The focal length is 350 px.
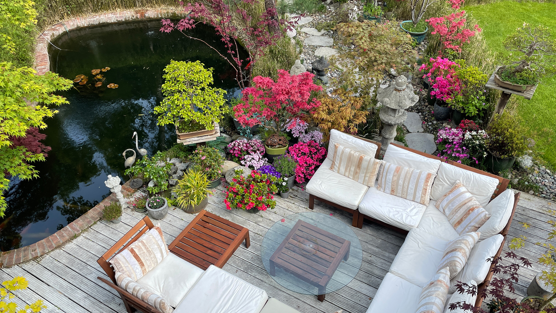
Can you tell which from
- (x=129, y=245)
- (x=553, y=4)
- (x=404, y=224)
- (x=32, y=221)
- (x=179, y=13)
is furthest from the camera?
(x=179, y=13)

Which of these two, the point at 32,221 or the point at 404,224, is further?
the point at 32,221

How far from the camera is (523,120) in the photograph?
6.62 m

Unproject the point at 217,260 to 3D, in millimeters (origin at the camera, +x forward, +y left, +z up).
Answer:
(4332, 745, -1282)

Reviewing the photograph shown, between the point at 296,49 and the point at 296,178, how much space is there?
4.69 meters

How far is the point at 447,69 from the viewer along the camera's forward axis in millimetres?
6711

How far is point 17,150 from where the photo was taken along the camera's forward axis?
5465 mm

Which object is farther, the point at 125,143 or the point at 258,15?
the point at 258,15

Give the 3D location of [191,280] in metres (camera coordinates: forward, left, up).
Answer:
(3.93, 0.97, -1.39)

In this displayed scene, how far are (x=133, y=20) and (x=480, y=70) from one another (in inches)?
437

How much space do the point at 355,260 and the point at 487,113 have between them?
4175 mm

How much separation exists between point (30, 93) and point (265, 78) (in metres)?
3.55

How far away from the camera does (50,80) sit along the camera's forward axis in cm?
566

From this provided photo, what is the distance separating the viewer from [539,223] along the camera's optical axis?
16.6 feet

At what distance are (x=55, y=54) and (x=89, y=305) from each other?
30.2 ft

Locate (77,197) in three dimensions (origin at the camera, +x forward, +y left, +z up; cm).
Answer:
(617, 353, -72)

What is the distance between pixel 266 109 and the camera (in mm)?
5738

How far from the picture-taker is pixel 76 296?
4.32 m

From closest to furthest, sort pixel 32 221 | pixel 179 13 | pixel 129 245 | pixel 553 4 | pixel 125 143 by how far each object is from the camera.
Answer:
pixel 129 245 → pixel 32 221 → pixel 125 143 → pixel 553 4 → pixel 179 13

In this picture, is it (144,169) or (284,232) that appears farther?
(144,169)

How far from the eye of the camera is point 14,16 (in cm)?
809

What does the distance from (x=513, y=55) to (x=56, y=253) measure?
10.3 m

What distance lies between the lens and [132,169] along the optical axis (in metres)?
5.76
